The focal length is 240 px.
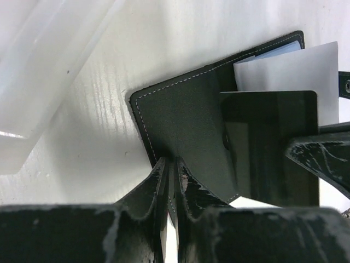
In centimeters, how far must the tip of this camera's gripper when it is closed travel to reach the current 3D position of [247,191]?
6.8

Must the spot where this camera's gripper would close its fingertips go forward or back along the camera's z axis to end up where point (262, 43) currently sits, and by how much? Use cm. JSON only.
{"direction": "forward", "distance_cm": 2.8}

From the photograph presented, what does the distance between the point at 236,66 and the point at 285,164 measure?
72mm

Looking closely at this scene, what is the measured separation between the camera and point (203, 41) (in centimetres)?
15.2

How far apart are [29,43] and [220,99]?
0.11 meters

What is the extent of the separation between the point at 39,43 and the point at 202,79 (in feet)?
0.30

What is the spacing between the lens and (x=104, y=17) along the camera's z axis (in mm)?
122

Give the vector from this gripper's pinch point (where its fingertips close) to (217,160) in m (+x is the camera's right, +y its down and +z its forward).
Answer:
(0.033, 0.002, 0.021)

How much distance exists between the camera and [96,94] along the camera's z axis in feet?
0.42

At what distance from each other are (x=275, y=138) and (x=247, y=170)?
39mm

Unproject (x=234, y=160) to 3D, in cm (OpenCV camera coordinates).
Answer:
(4.4, 2.1, 17.4)

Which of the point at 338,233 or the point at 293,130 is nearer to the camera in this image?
the point at 338,233

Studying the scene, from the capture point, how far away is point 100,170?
0.447 ft

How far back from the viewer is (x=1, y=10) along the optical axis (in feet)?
0.33

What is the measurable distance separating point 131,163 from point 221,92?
0.07 m

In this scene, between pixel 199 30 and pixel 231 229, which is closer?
pixel 231 229

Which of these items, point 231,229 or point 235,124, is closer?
point 231,229

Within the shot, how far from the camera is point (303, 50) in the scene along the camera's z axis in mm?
147

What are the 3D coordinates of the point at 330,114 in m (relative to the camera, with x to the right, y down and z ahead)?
(0.103, -0.011, 0.156)

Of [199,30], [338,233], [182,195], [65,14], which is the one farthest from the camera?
[199,30]

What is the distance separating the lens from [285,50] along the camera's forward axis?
183 mm

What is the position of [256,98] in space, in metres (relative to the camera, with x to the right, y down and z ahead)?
(0.048, -0.019, 0.138)

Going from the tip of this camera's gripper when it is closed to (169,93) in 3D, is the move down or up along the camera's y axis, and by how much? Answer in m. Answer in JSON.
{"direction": "up", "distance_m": 0.042}

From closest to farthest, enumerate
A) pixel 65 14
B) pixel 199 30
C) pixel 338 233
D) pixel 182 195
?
pixel 338 233, pixel 182 195, pixel 65 14, pixel 199 30

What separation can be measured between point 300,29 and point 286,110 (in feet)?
0.36

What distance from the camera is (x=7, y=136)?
0.364ft

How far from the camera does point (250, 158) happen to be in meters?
0.16
